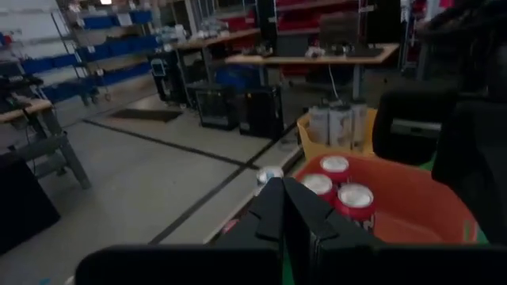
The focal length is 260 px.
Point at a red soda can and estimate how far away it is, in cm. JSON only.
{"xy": [333, 163], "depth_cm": 51.1}
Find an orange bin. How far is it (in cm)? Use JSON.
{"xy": [423, 216], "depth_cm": 47.9}
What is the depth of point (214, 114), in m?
3.225
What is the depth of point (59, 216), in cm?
203.5
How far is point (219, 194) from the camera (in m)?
2.058
